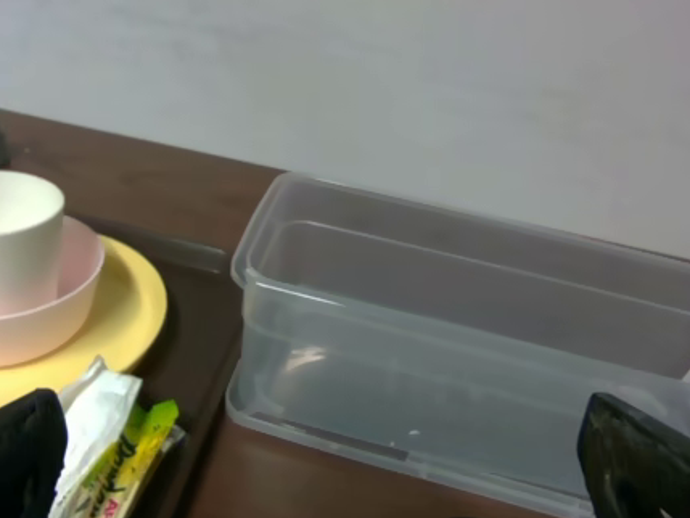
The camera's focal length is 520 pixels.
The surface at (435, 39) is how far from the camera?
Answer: The camera is separated from the surface at (435, 39) by 53.3 cm.
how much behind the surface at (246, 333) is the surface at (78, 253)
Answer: The depth of the surface at (78, 253) minus the depth of the surface at (246, 333) comes out to 5.4 cm.
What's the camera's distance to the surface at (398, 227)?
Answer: From the viewpoint of this photo, the surface at (398, 227) is 35.5 cm away.
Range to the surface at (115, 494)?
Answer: Along the camera's viewing axis, the surface at (115, 494) is 21.7 cm out.
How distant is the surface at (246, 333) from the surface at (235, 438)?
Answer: Between the surface at (235, 438) and the surface at (246, 333), the distance is 6.1 cm.
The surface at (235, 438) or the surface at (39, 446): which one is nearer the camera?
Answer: Measured from the camera, the closer of the surface at (235, 438) and the surface at (39, 446) is the surface at (39, 446).
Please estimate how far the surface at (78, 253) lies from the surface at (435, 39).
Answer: Between the surface at (78, 253) and the surface at (435, 39), the distance is 40.3 cm.
